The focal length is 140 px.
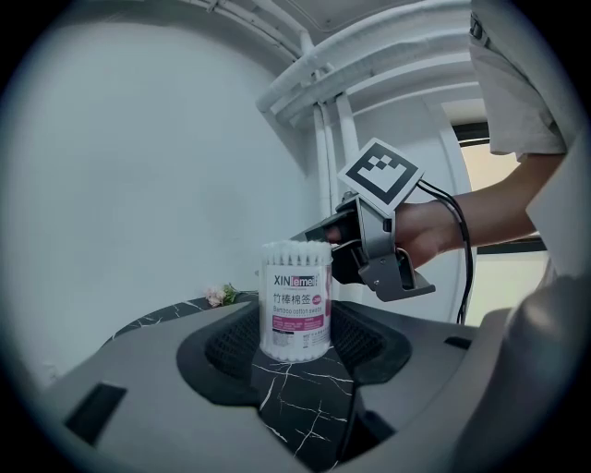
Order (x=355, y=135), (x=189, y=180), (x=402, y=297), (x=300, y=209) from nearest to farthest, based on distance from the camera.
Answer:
(x=402, y=297) → (x=189, y=180) → (x=355, y=135) → (x=300, y=209)

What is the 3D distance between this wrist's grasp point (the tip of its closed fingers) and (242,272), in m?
0.772

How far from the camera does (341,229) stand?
0.144 m

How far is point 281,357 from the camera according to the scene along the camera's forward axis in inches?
2.91

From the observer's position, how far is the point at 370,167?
0.120 m

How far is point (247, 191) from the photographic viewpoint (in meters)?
0.848

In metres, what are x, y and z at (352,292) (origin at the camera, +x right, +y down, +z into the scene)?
(0.358, 0.357, 0.803)

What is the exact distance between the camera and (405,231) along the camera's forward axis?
0.385 feet

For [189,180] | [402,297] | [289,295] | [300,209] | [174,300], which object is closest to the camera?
[289,295]

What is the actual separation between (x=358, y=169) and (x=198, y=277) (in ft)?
2.576

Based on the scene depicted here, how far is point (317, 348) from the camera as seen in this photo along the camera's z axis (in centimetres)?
7.7

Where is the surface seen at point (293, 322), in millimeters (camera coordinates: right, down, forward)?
(-1, 52, 76)

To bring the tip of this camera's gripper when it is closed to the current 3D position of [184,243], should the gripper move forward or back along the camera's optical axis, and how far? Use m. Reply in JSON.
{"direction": "forward", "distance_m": 0.463}

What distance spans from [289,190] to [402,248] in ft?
3.603

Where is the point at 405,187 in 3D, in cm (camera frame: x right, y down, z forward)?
(9.9, -4.3, 10.2)

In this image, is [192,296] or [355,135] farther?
[355,135]

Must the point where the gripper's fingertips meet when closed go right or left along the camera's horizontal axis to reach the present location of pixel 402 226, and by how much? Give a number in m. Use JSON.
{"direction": "right", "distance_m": 0.097}

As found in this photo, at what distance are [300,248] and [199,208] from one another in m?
0.758

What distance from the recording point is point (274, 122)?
104.6cm

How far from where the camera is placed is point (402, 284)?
4.71 inches

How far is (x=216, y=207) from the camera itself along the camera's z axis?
2.304 feet

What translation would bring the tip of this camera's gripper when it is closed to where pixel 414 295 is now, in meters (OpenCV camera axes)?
(0.113, 0.007, 0.000)

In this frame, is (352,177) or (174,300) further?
(174,300)

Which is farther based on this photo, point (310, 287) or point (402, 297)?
point (402, 297)

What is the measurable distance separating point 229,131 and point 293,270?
106.1 centimetres

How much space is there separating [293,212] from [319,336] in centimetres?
110.5

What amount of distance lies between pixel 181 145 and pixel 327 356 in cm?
109.8
